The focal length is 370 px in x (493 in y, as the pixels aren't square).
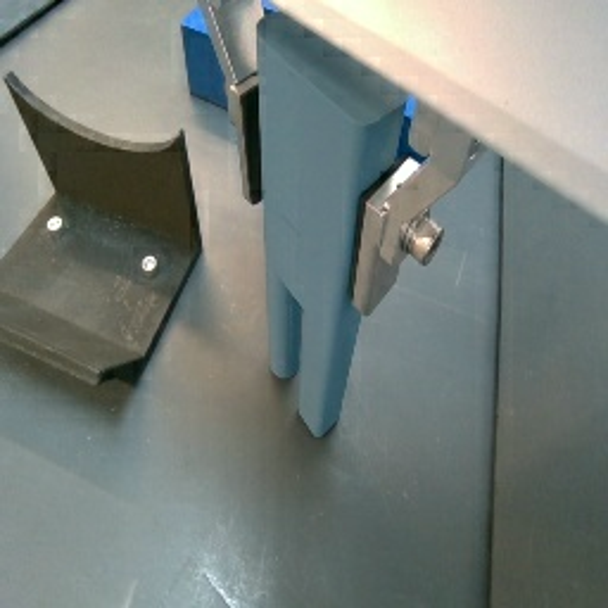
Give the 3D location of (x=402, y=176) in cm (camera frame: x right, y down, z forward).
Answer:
(3.2, -2.9, 11.2)

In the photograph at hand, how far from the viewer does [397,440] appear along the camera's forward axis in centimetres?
21.4

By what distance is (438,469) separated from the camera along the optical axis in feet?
0.68

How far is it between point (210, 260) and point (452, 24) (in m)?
0.22

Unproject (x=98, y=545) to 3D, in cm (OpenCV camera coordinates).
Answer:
(-9.8, 9.0, 18.2)

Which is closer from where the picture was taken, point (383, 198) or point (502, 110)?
point (502, 110)

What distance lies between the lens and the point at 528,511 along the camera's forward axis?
18.0cm

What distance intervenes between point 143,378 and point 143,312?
0.03 meters

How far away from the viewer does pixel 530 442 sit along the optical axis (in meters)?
0.20

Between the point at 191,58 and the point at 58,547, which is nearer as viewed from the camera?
the point at 58,547

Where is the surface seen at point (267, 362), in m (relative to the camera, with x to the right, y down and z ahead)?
(-0.019, 0.027, 0.232)

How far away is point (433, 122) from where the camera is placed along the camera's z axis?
0.303ft

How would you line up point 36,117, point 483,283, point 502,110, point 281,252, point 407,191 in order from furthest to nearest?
point 483,283, point 36,117, point 281,252, point 407,191, point 502,110

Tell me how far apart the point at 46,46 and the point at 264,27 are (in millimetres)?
387

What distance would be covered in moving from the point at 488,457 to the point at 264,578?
0.443 feet

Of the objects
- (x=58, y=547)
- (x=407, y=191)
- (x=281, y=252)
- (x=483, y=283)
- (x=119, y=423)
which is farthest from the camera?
(x=483, y=283)

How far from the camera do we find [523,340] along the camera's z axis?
0.23 m

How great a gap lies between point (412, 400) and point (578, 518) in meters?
0.09

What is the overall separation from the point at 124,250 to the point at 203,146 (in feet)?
0.35

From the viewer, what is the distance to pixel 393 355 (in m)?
0.24

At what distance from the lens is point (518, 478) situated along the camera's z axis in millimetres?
191

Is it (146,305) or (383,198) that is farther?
(146,305)

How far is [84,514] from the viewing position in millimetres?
188
